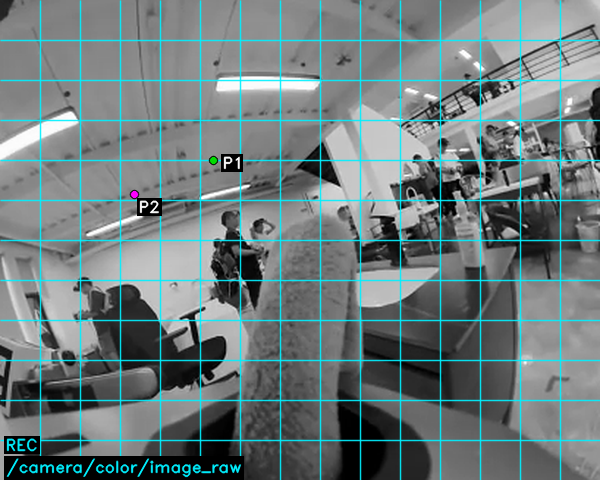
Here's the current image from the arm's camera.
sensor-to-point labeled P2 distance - 3.72 meters.
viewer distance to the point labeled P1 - 4.01 meters.
